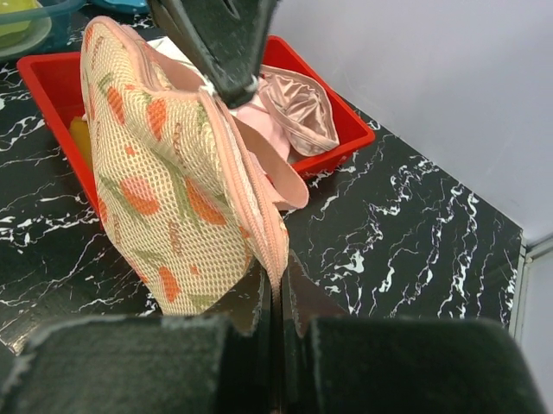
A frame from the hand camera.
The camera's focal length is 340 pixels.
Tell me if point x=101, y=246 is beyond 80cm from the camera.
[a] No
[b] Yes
[a]
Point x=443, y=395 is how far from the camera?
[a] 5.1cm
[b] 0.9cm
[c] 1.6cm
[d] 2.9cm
[d]
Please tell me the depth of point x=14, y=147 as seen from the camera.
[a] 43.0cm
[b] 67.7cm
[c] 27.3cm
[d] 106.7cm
[a]
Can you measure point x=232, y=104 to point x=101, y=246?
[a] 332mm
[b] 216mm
[a]
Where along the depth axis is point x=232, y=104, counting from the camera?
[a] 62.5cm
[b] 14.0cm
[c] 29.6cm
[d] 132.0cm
[b]
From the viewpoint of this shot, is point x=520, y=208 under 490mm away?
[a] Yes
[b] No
[b]
